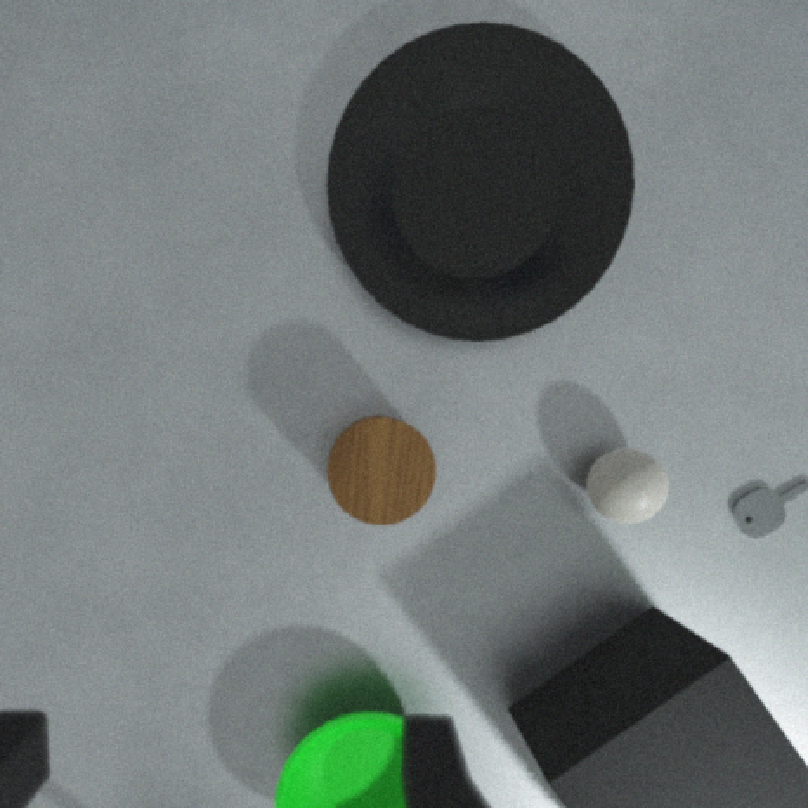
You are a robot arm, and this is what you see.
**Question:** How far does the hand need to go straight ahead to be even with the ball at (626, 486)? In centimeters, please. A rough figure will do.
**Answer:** Approximately 25 centimeters.

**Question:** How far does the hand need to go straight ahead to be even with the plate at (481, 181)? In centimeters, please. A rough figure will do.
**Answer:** Approximately 29 centimeters.

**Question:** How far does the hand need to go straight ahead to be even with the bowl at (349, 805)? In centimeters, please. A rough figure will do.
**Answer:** Approximately 28 centimeters.

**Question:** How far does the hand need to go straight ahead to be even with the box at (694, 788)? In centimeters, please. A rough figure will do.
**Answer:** Approximately 21 centimeters.

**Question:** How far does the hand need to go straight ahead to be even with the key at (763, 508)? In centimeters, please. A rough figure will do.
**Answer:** Approximately 29 centimeters.

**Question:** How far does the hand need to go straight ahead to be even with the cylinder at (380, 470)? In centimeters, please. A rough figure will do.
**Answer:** Approximately 25 centimeters.

